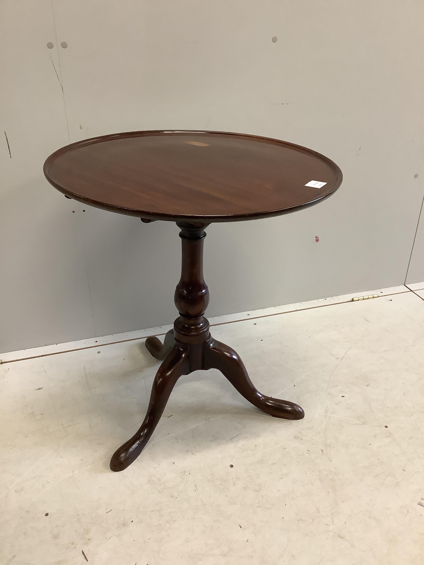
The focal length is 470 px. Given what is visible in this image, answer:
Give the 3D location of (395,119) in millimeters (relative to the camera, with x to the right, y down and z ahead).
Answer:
(762, -679, 1948)

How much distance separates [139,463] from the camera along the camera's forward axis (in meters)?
1.39

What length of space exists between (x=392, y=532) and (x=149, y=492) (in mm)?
648

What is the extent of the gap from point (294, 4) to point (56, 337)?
4.97 ft

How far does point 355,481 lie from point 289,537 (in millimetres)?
275

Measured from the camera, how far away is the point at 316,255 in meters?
2.12

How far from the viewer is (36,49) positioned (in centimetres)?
143

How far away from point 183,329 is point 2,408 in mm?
689

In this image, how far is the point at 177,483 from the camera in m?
1.33

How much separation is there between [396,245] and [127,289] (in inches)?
51.3

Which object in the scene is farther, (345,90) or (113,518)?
(345,90)

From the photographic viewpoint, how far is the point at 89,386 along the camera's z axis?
5.50ft

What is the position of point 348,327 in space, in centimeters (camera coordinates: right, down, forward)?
(60, 20, 204)

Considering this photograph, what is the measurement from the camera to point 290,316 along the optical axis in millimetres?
2113

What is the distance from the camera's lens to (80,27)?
1.44m

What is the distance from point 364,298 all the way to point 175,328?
115cm

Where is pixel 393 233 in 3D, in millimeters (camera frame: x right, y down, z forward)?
(859, -233, 2217)

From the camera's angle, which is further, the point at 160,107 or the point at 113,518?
the point at 160,107

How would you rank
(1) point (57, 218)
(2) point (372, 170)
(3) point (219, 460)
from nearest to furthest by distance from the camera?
(3) point (219, 460) → (1) point (57, 218) → (2) point (372, 170)

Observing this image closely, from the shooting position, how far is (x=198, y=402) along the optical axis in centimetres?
163

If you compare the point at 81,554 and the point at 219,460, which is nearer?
the point at 81,554

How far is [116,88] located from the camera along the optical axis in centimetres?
154

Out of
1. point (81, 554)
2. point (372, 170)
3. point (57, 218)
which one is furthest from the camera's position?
point (372, 170)
